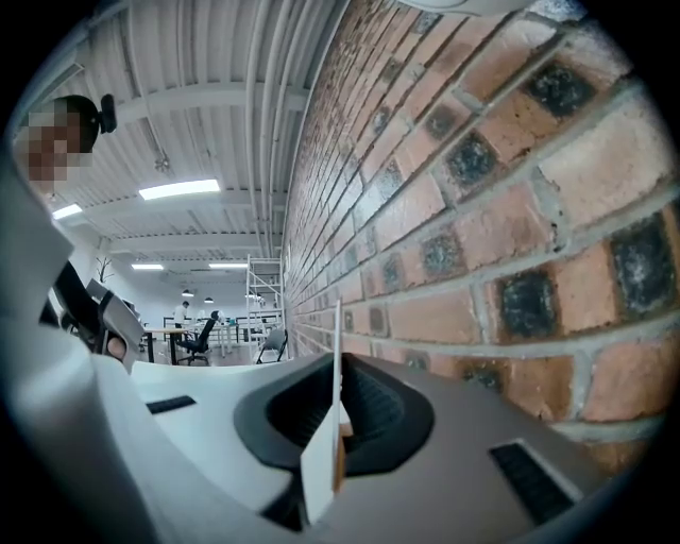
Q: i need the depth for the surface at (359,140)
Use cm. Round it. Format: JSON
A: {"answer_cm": 26}
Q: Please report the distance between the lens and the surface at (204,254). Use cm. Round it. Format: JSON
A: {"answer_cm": 355}
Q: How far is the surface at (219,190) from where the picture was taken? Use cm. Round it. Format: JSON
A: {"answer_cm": 153}
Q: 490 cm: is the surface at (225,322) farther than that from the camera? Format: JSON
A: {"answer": false}
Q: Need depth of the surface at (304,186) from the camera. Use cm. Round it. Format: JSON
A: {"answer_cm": 82}
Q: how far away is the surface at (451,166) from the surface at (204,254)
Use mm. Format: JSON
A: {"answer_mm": 5096}
